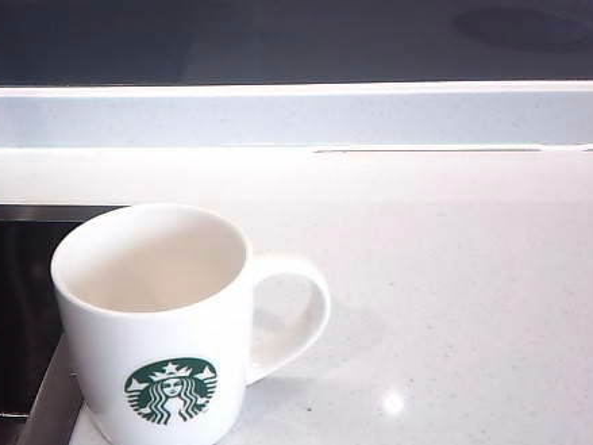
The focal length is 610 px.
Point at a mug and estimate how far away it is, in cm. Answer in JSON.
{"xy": [154, 279], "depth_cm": 30.9}
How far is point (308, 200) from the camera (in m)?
0.47
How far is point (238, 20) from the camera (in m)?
0.51
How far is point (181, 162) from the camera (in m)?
0.53
